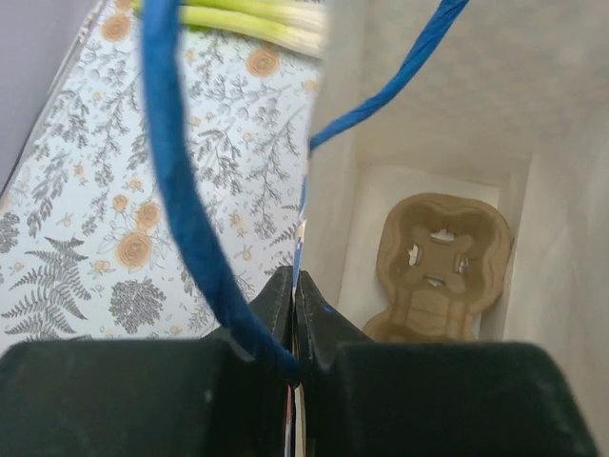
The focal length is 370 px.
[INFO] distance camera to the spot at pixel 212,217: 40.9 centimeters
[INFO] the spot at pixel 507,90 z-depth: 26.0 centimeters
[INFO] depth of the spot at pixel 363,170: 36.3 centimeters
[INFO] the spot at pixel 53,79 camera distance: 47.0 centimeters
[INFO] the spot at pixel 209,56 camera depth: 45.0 centimeters
